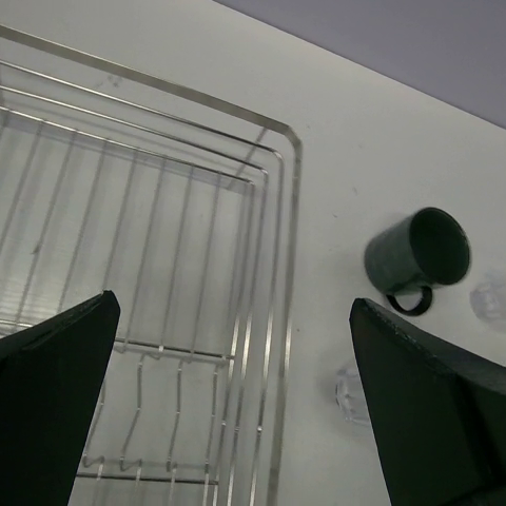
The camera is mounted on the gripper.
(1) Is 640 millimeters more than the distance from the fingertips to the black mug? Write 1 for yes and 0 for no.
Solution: 1
